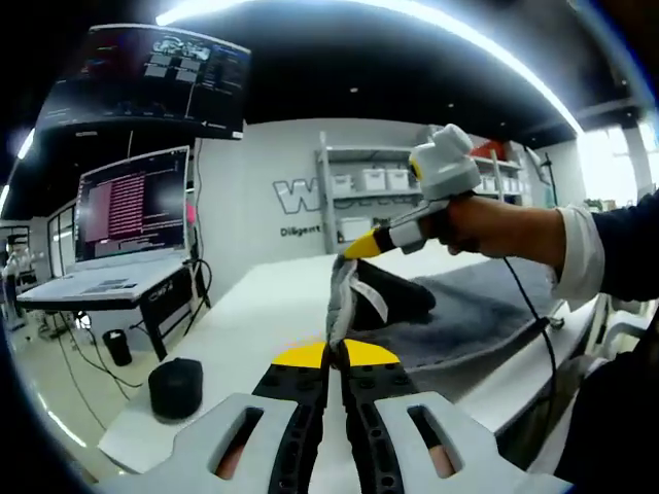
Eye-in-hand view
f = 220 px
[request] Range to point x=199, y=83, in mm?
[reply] 357 mm
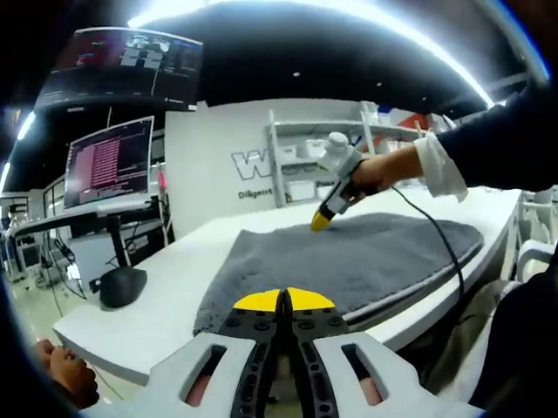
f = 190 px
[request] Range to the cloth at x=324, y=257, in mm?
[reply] 214 mm
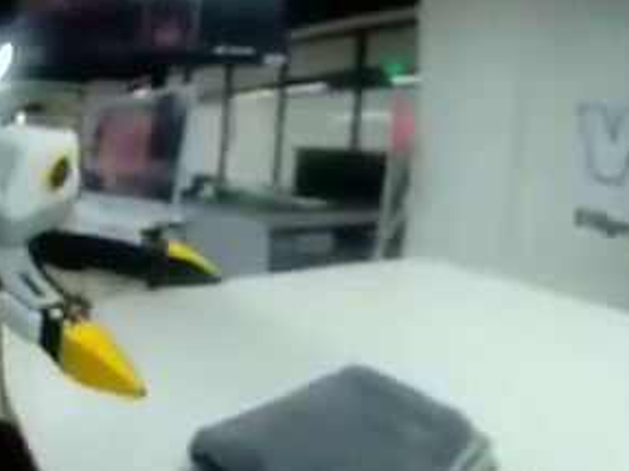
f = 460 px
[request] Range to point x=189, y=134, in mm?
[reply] 800 mm
